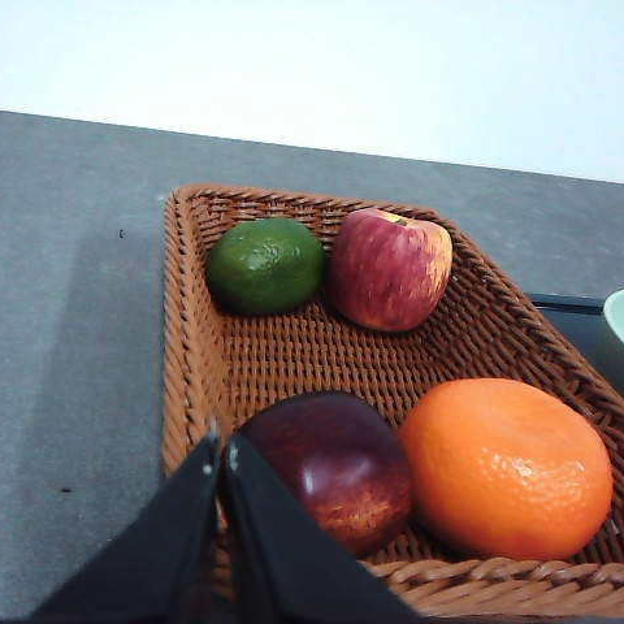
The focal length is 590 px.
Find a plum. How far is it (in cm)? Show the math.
Position in the image: (334, 469)
Edge pixels: (289, 399), (400, 530)
Apparent size = √((400 − 289)² + (530 − 399)²) = 172 px
Physical size ≈ 5.8 cm
Depth = focal length × physical size ÷ apparent size = 590 × 5.8 ÷ 172 = 19.9 cm
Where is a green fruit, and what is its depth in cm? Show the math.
Position in the image: (265, 265)
Edge pixels: (206, 266), (324, 266)
Apparent size = 324 − 206 = 118 px
Physical size ≈ 7.3 cm
Depth = focal length × physical size ÷ apparent size = 590 × 7.3 ÷ 118 = 36.5 cm
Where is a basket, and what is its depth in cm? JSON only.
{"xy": [316, 358], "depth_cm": 34.1}
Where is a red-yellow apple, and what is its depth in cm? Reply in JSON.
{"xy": [390, 268], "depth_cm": 33.3}
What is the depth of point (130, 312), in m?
0.37
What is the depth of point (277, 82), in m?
0.68
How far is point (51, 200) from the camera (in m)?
0.50
